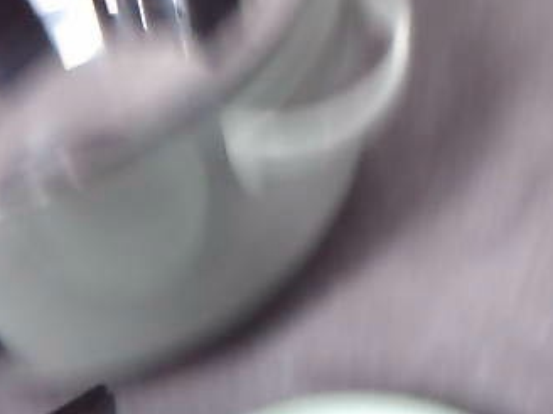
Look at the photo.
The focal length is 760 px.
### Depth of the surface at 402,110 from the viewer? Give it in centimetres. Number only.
37

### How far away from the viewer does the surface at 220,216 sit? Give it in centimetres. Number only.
25

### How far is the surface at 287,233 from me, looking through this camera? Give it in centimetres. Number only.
28

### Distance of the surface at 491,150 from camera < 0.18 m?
no

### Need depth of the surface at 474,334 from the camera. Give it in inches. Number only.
12

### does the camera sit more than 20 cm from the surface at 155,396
yes

